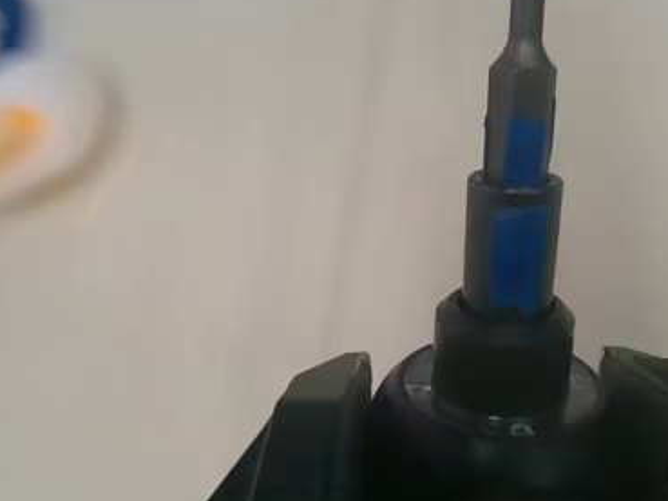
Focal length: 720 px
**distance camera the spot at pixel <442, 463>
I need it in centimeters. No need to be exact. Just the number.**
7

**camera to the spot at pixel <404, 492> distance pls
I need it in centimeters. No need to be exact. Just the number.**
8

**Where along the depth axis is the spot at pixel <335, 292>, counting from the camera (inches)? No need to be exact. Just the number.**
10

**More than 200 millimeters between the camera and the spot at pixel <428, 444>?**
No

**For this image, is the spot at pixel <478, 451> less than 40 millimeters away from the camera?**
No

